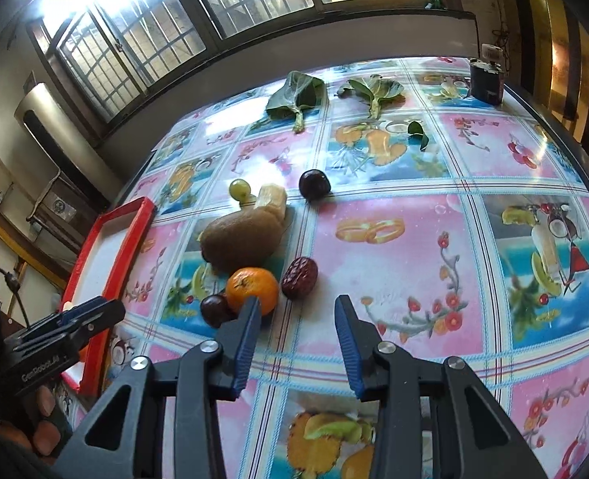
Operator: Please compute the straight-line distance between the kiwi @ (x=240, y=236) and the grape @ (x=239, y=188). (in inches) Roughly is fine.
Robot: 3 inches
Operator: What's the as-the-crow-flies distance from the spot at (x=119, y=105) to the red date @ (x=299, y=278) in inches? Roughly is fine.
Robot: 88 inches
Operator: i need the depth for the grape @ (x=239, y=188)
(in inches) Roughly is fine.
Robot: 9 inches
Operator: What depth does the camera see the red date @ (x=299, y=278) at in inches? Roughly is fine.
Robot: 6 inches
